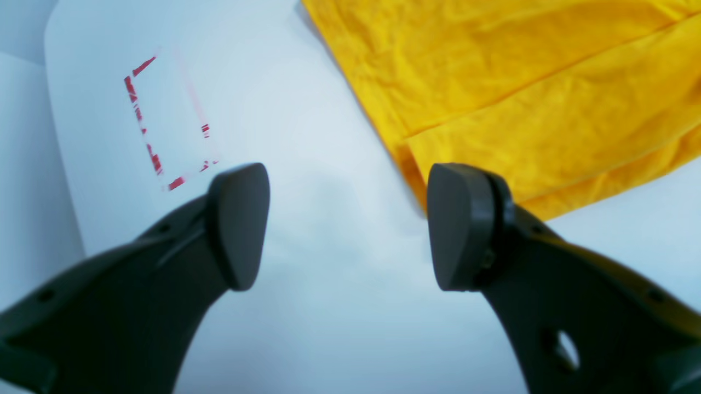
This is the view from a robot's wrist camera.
> Of the two, pixel (596, 79) and pixel (233, 93), which one is farther back? Reply in plain English.
Probably pixel (233, 93).
> Roughly how far is pixel (468, 42) from pixel (133, 337) in the actual scene? Reply in plain English.
Close to 0.250 m.
> Distance of pixel (515, 291) from the lens? Reply in plain English.
Its depth is about 0.076 m.
